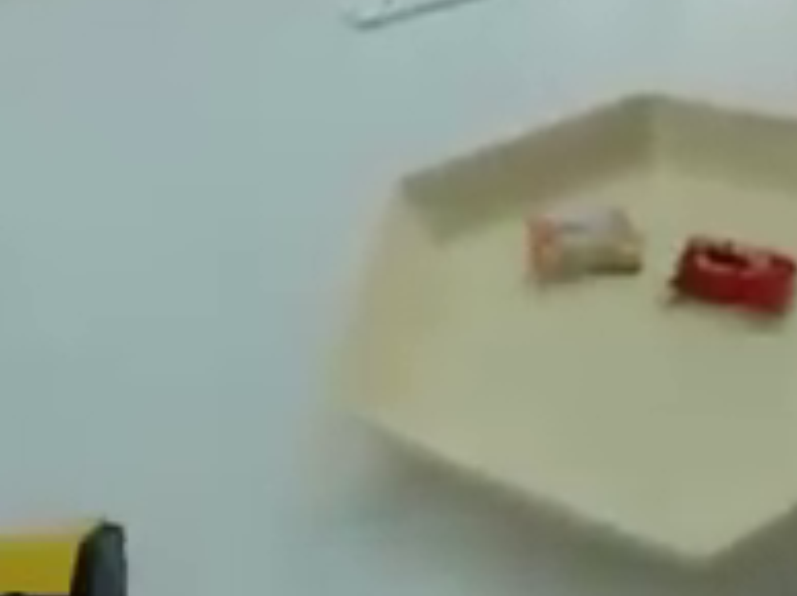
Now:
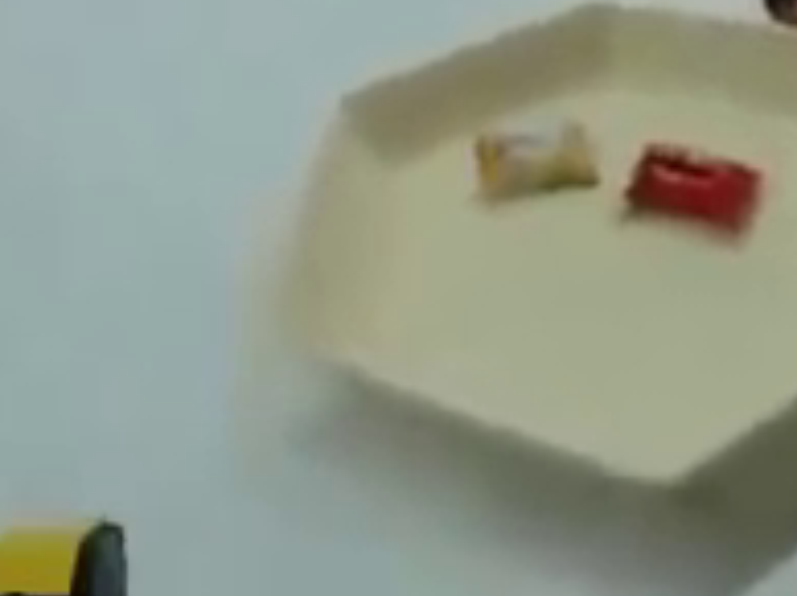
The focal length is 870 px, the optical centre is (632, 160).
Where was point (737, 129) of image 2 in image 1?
[777, 220]
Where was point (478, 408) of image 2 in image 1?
[528, 485]
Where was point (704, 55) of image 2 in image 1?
[746, 147]
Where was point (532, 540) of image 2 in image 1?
out of view
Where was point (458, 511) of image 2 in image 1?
[504, 581]
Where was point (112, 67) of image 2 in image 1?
[164, 133]
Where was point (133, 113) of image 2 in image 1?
[186, 180]
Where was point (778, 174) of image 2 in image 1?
out of view
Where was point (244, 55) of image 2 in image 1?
[296, 129]
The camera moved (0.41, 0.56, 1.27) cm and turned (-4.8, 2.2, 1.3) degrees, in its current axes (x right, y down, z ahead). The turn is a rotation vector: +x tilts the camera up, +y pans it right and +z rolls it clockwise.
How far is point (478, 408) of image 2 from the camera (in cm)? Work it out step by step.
In image 1: (528, 485)
Lens distortion: too large to triangulate
Depth by eye ≈ 19.8 cm
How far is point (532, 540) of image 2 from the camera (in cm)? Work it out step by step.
In image 1: out of view, so can't triangulate
Depth by eye ≈ 19.3 cm
